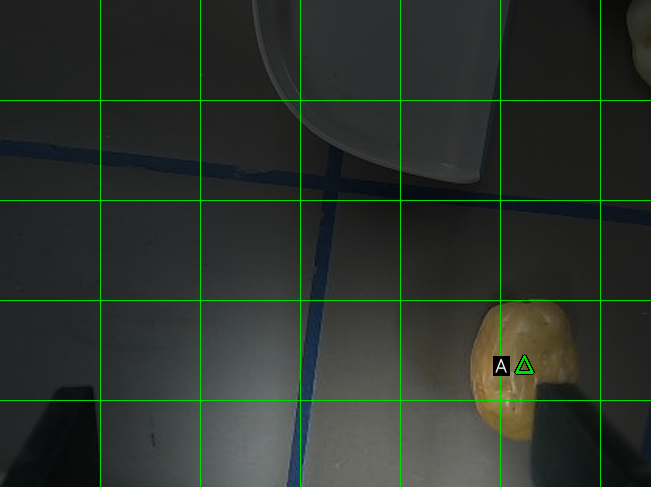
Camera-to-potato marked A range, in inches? 17.3 inches
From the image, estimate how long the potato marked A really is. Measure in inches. 3.5 inches
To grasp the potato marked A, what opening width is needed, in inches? 2.5 inches
